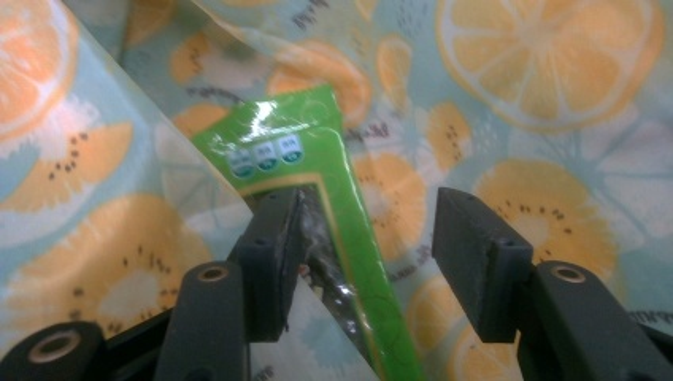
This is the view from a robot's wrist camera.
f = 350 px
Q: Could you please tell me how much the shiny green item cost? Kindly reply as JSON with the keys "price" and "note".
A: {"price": null, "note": "The price can't be told from the photo."}
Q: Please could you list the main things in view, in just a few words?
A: Green packet, fruit-patterned material, black gripper fingers
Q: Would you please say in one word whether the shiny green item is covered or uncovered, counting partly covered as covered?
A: Covered
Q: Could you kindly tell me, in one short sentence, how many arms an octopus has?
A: An octopus has eight arms.
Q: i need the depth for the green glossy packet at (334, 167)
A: about 5.2 inches
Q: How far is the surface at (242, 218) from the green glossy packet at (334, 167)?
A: about 1.9 inches
